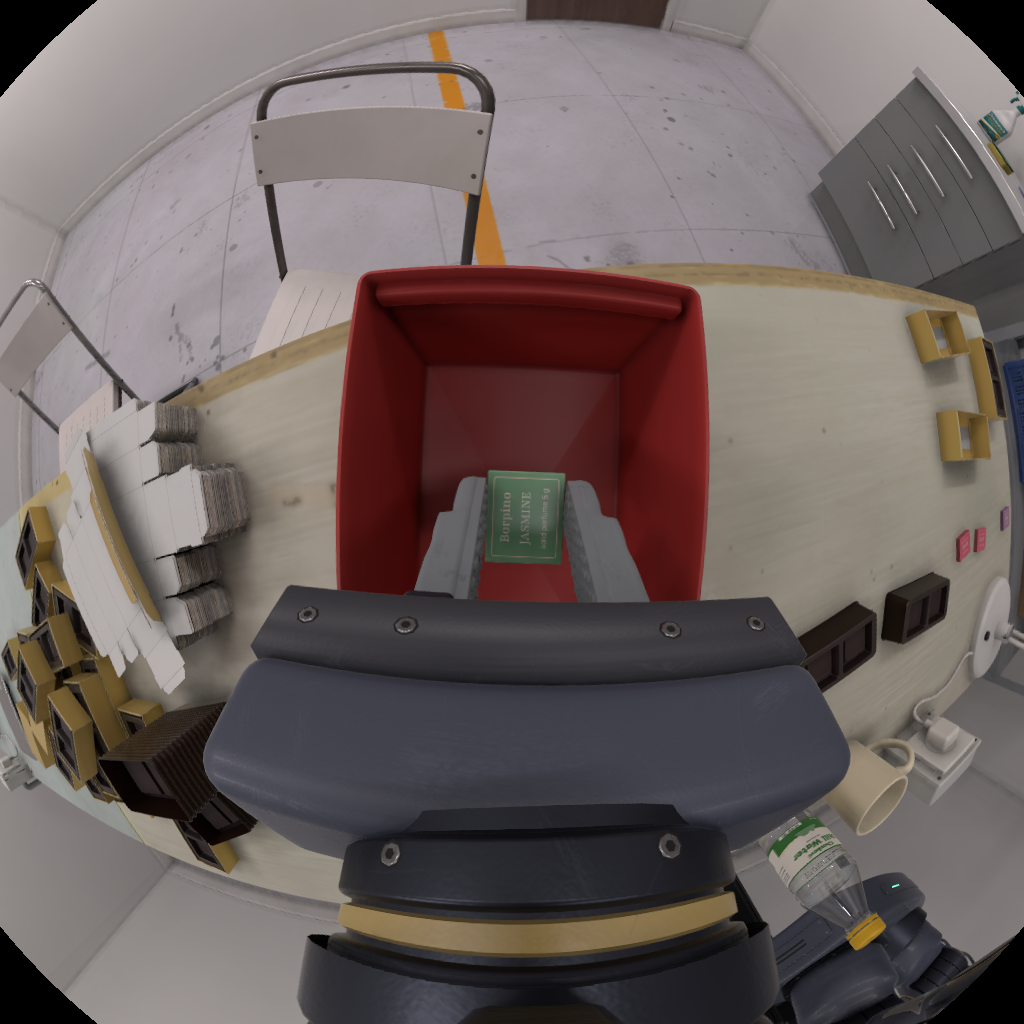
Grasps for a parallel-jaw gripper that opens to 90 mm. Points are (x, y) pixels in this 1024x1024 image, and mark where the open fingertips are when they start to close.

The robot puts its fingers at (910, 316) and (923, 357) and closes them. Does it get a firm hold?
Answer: No

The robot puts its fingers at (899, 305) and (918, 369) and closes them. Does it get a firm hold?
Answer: No

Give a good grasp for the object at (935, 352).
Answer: [[907, 307], [926, 369]]

